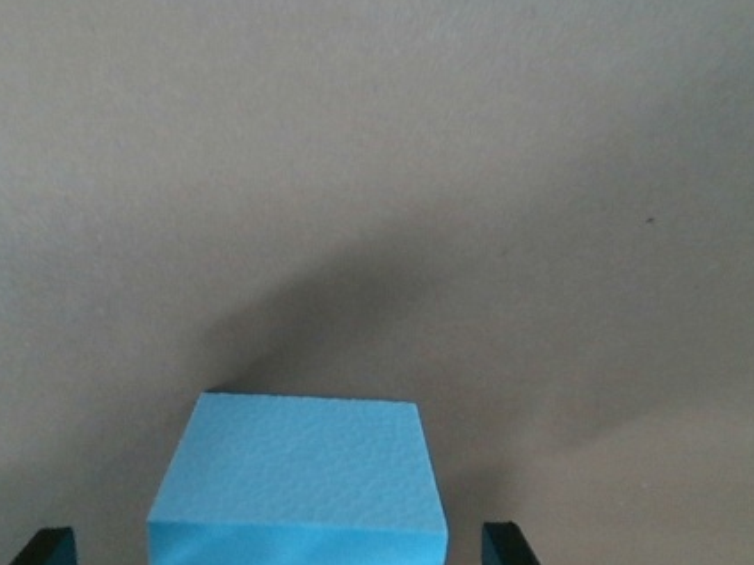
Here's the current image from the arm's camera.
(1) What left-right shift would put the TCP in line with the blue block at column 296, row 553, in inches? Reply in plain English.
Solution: The left/right gap between the gripper fingers and the blue block at column 296, row 553 measures 0.2in to the right.
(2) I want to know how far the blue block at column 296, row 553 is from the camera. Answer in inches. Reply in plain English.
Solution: The estimated depth of the blue block at column 296, row 553 from the camera is 5.2in.
